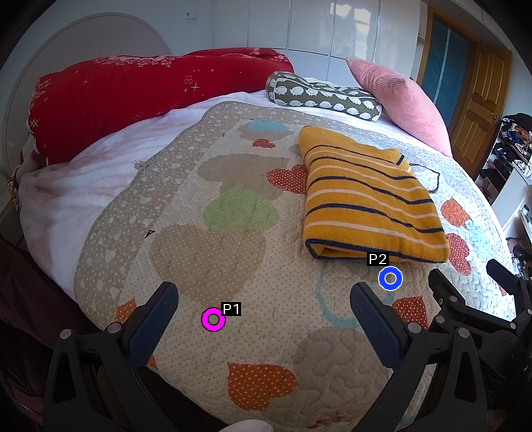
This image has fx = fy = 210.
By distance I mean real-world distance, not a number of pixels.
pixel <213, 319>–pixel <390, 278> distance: 19.4 cm
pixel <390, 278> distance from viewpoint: 19.8 cm
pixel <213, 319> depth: 16.5 cm
